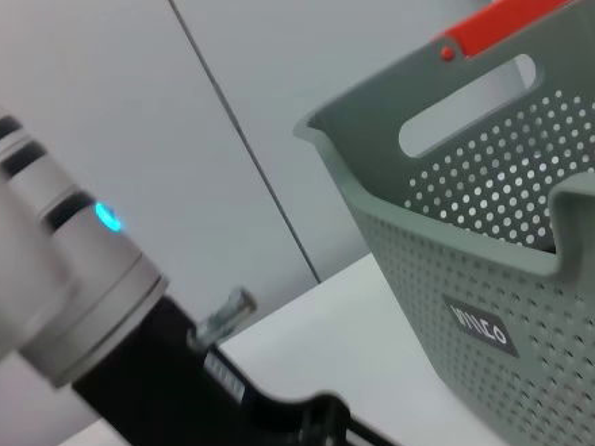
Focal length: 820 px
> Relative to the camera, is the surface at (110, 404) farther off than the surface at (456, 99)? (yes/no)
no
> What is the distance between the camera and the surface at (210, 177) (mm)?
approximately 754 millimetres
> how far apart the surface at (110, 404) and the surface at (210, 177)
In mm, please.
approximately 467 millimetres
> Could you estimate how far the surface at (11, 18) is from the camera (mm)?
approximately 682 millimetres
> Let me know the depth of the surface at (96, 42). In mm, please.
approximately 704 millimetres
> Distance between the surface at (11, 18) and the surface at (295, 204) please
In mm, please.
approximately 294 millimetres
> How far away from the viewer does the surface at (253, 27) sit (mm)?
approximately 739 millimetres
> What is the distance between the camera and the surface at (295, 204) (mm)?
approximately 783 millimetres
